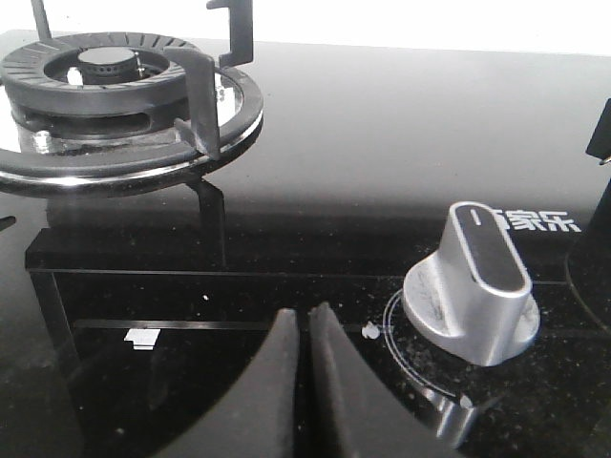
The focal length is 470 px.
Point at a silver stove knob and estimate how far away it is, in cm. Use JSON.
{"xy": [470, 302], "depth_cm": 14.2}
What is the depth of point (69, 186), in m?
0.240
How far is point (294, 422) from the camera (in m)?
0.081
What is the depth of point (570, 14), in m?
0.553
